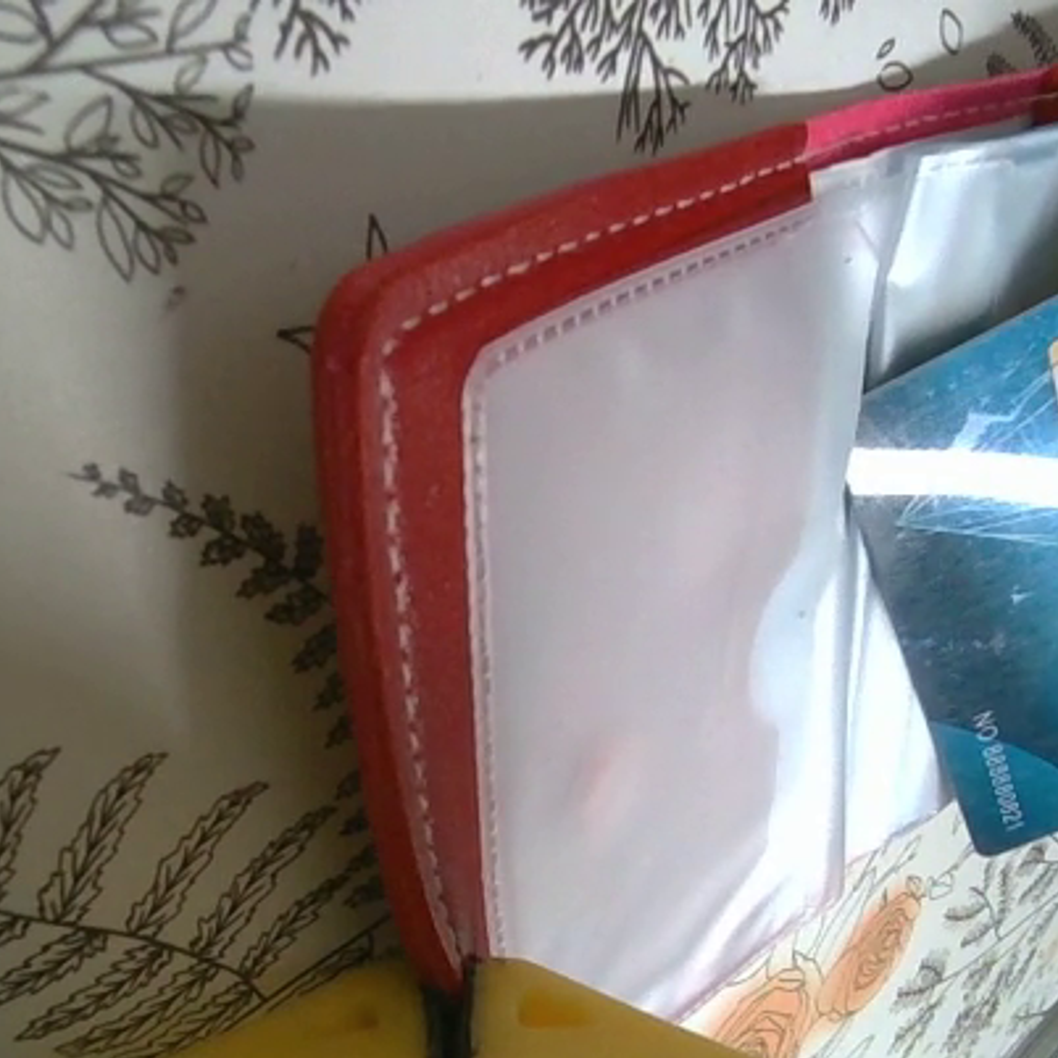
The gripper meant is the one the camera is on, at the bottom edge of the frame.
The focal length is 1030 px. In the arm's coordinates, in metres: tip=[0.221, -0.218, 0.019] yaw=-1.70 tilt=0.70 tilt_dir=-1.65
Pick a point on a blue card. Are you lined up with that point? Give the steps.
Blue card: pixel (1040, 593)
Spot straight below the gripper: (395, 962)
Offset right in the image: about 0.088 m
Offset up in the image: about 0.022 m
Image right, in the arm's axes = (cos(yaw), sin(yaw)) = (cos(-1.70), sin(-1.70)) = (-0.129, -0.992)
Image up, in the arm's axes = (-sin(yaw), cos(yaw)) = (0.992, -0.129)
Move = offset right * image right + offset up * image up = 0.088 * (-0.129, -0.992) + 0.022 * (0.992, -0.129) = (0.010, -0.090) m
New position = tip + move = (0.221, -0.218) + (0.010, -0.090) = (0.231, -0.308) m
Length of the move = sqrt(0.010^2 + (-0.090)^2) = 0.091 m
Lined up (within 0.02 m)? 0.091 >= 0.02, so no
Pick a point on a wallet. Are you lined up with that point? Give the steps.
Wallet: pixel (401, 530)
Spot straight below the gripper: (395, 962)
Offset right in the image: about -0.004 m
Offset up in the image: about 0.047 m
Image right, in the arm's axes = (cos(yaw), sin(yaw)) = (cos(-1.70), sin(-1.70)) = (-0.129, -0.992)
Image up, in the arm's axes = (-sin(yaw), cos(yaw)) = (0.992, -0.129)
Move = offset right * image right + offset up * image up = -0.004 * (-0.129, -0.992) + 0.047 * (0.992, -0.129) = (0.047, -0.002) m
New position = tip + move = (0.221, -0.218) + (0.047, -0.002) = (0.268, -0.220) m
Length of the move = sqrt(0.047^2 + (-0.002)^2) = 0.047 m
Lined up (within 0.02 m)? 0.047 >= 0.02, so no
